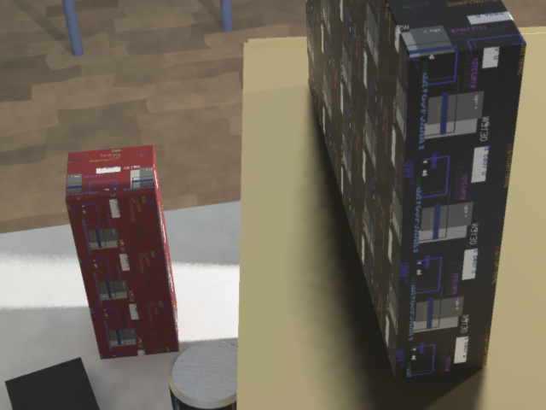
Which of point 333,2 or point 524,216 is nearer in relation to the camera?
point 333,2

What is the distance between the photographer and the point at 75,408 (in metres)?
1.041

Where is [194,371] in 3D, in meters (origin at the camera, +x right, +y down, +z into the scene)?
(-0.066, 0.141, 0.954)

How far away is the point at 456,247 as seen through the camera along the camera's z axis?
56.9 centimetres

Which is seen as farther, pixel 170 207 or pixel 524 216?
pixel 170 207

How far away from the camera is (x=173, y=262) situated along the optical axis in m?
1.211

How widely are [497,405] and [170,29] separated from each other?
7.666ft

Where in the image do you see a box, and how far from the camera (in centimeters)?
(421,161), 52.8 centimeters

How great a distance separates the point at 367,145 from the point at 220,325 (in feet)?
1.808

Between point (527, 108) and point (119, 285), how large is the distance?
1.403ft

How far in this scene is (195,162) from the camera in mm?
2450

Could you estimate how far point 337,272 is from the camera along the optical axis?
69.6cm

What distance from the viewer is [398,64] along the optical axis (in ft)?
1.674

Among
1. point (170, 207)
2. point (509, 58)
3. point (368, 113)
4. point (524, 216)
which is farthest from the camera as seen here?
point (170, 207)

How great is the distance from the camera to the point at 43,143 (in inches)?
99.36

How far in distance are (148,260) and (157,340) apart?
109 mm

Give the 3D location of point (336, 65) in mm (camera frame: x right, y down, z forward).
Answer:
(39, -86, 694)

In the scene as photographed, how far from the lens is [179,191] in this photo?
2.380 m
